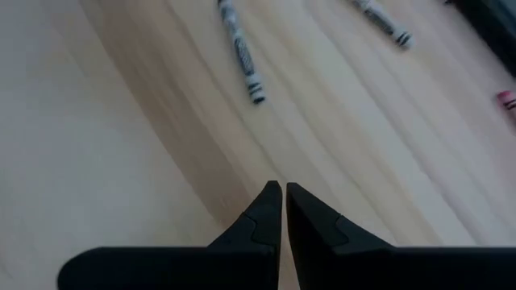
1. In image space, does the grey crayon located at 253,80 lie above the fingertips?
yes
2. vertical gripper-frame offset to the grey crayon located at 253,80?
up: 36 mm
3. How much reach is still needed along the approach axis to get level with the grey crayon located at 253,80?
around 84 mm
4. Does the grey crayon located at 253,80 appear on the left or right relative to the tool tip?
left
